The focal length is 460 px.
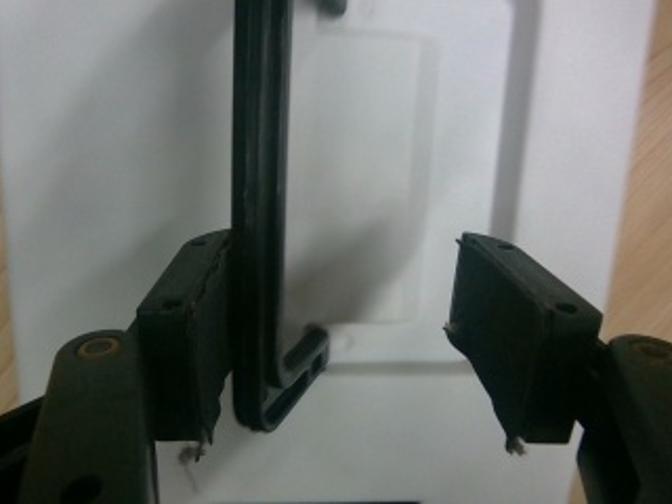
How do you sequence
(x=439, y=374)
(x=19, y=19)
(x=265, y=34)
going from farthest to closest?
(x=439, y=374), (x=19, y=19), (x=265, y=34)

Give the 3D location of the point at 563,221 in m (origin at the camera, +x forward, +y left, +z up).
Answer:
(0.143, -0.069, 0.009)

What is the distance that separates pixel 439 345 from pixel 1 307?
0.484 ft

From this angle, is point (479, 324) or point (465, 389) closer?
point (479, 324)

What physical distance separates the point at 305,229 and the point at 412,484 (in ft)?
0.305

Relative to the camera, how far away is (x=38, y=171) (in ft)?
0.403

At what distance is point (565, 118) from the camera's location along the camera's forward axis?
0.451 ft

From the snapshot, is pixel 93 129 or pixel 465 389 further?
pixel 465 389

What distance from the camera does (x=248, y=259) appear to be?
0.247ft

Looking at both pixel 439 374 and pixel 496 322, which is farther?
pixel 439 374

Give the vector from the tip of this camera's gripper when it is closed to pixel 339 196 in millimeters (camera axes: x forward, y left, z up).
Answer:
(20, 1, 24)

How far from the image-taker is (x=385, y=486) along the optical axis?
153 millimetres

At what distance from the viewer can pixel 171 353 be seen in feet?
0.225

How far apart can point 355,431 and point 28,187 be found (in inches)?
4.85

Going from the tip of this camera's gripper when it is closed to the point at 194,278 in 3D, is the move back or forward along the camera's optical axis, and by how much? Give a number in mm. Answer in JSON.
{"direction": "back", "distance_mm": 38}

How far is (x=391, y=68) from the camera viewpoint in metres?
0.130

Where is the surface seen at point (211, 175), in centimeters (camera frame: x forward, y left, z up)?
(13.1, 3.7, 2.2)

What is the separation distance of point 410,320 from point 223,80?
0.090 metres

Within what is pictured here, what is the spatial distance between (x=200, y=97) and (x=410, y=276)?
81mm

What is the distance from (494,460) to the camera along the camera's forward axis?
156 mm

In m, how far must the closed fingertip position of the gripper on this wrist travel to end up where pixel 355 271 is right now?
0.025

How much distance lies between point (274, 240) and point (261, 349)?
1.9 cm

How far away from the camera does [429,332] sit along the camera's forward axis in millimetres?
145

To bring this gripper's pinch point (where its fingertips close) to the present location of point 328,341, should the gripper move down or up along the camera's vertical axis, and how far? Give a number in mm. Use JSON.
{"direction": "down", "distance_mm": 19}

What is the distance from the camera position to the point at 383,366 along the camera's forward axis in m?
0.145

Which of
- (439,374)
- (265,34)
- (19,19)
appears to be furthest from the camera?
(439,374)

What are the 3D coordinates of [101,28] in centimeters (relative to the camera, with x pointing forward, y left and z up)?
(11.9, 6.4, 6.1)
